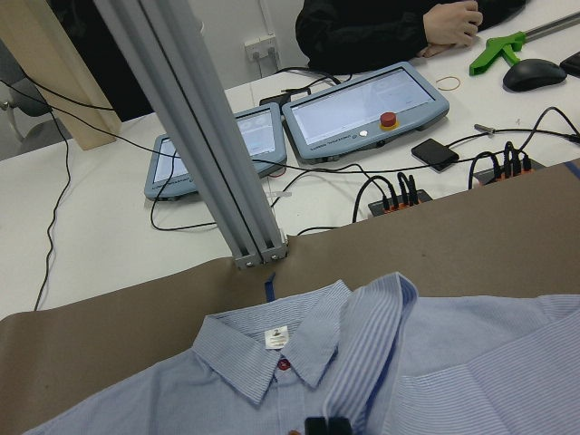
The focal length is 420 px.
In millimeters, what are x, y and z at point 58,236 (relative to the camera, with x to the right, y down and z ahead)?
(-477, 41, 858)

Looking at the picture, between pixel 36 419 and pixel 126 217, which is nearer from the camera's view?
pixel 36 419

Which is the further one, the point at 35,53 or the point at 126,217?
the point at 35,53

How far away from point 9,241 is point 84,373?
554mm

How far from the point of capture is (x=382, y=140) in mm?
785

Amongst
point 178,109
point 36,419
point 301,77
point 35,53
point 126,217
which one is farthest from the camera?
point 301,77

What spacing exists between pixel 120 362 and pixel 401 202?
1.459 ft

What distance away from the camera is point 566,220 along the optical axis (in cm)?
46.8

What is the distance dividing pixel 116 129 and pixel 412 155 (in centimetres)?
75.9

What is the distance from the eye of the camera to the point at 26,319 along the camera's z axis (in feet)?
1.833

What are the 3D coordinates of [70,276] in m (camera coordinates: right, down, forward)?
(-0.404, 0.111, 0.765)

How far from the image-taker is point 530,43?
91.7 cm

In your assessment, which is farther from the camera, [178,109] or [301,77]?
[301,77]

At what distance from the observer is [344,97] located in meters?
0.891

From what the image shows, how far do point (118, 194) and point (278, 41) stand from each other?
1626 mm

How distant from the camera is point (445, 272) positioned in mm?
461

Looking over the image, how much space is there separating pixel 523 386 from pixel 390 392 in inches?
10.38

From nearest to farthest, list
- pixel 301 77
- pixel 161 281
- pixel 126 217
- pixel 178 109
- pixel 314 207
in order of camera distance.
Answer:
pixel 178 109
pixel 161 281
pixel 314 207
pixel 126 217
pixel 301 77

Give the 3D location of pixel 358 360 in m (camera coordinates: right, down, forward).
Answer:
(0.028, 0.060, 0.175)

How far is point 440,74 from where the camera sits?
3.018 ft

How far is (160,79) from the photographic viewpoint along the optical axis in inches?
13.94

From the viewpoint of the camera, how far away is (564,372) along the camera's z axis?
362mm

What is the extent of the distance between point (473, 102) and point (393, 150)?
20.0 centimetres
